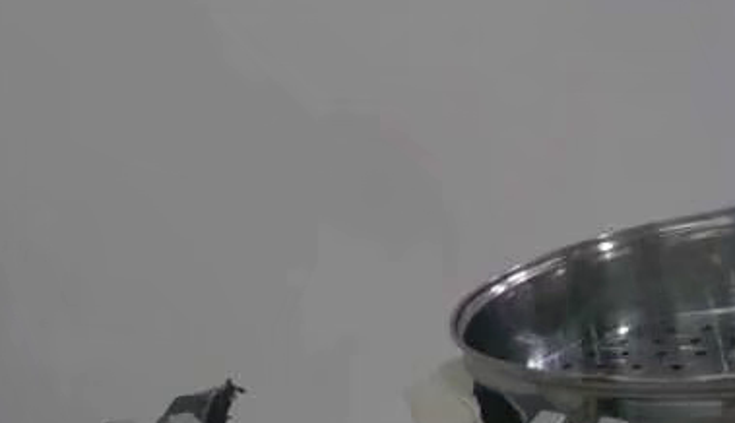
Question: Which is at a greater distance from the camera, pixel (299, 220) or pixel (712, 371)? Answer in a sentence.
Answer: Comparing pixel (299, 220) with pixel (712, 371), the object at greater depth is pixel (299, 220).

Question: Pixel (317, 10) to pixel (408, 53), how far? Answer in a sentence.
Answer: The distance separating pixel (317, 10) and pixel (408, 53) is roughly 98 millimeters.

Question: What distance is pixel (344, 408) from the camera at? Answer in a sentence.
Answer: Pixel (344, 408) lies at roughly 665 millimeters from the camera.

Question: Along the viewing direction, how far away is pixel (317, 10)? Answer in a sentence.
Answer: The depth of pixel (317, 10) is 619 millimeters.

